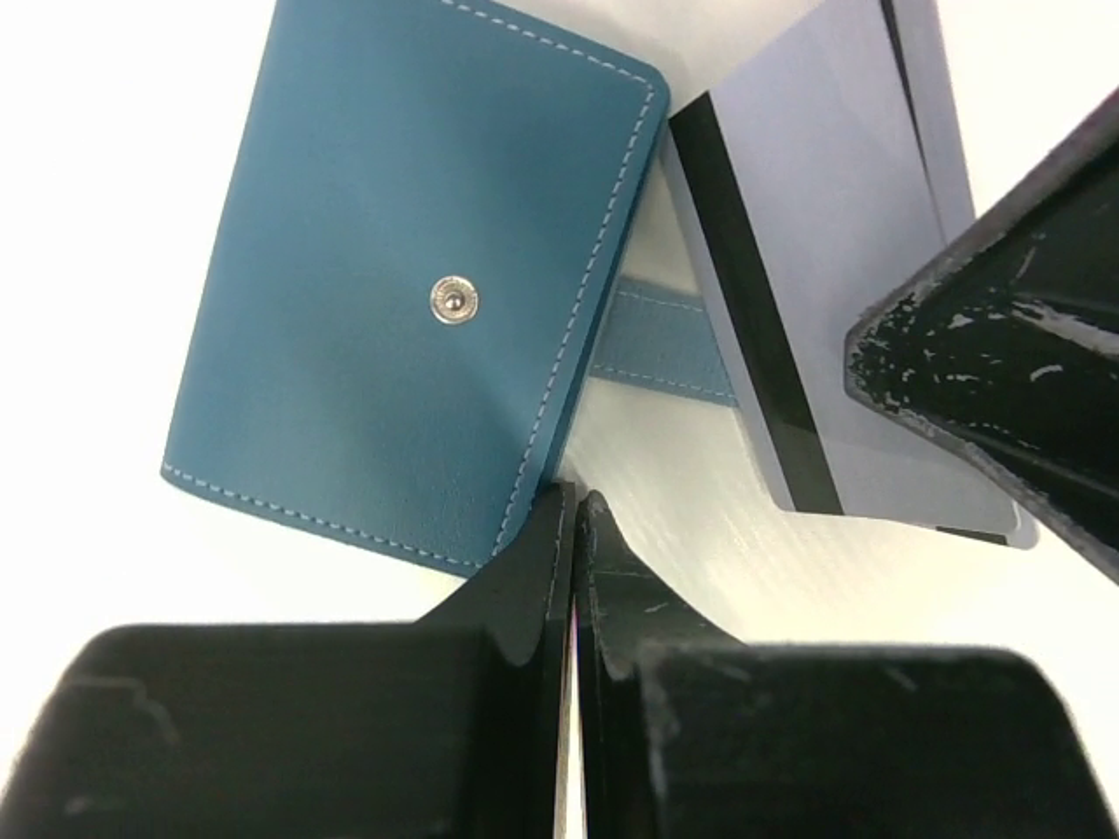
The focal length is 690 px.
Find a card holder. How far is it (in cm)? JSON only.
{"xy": [444, 158], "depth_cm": 12.2}
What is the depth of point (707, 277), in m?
0.139
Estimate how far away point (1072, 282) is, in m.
0.075
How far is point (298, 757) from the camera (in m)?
0.030
